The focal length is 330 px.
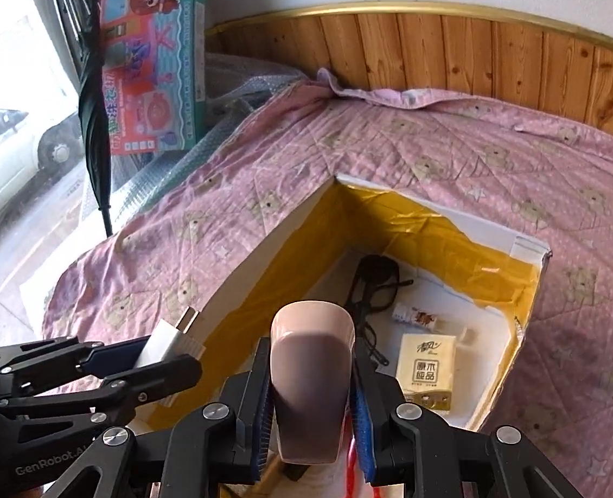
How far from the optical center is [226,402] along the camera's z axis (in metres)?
0.08

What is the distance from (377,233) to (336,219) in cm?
4.7

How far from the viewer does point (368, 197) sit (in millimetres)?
326

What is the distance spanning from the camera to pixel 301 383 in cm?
9.4

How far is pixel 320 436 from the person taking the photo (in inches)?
3.88

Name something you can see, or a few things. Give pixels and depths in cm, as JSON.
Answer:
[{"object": "red toy", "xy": [350, 476], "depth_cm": 24.1}, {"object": "tissue pack", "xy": [426, 364], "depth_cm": 27.7}, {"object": "pink oval case", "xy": [310, 383], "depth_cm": 9.4}, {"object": "folded dark umbrella", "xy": [93, 81], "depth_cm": 59.3}, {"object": "colourful toy carton", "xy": [154, 59], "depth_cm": 63.6}]

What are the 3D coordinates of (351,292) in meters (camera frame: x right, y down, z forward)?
(0.050, 0.049, 0.371)

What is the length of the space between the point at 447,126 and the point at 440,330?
39.8cm

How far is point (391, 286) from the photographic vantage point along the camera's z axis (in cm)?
36.2

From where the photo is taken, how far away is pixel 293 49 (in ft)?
2.35

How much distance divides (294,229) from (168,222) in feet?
1.01

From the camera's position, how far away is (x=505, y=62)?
0.43 meters

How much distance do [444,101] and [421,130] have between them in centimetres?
9.3

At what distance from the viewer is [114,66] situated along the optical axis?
64.9 centimetres

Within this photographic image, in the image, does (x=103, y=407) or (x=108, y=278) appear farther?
(x=108, y=278)

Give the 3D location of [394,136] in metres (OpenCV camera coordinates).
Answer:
(0.152, -0.197, 0.547)

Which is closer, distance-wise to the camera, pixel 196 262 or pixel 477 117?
pixel 196 262

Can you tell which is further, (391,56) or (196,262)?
(391,56)
